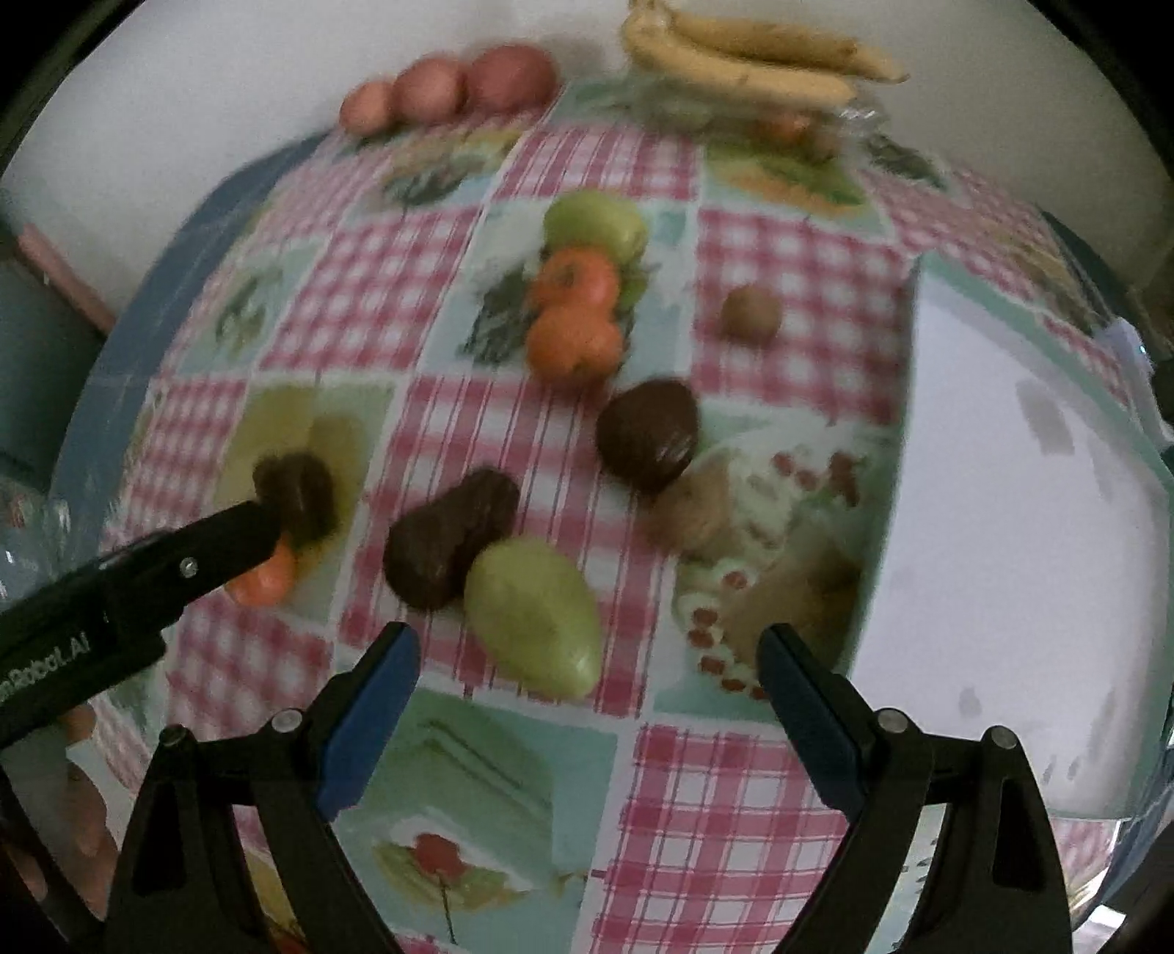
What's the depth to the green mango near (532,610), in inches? 4.8 in.
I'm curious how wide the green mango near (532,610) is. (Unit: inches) 1.4 in.
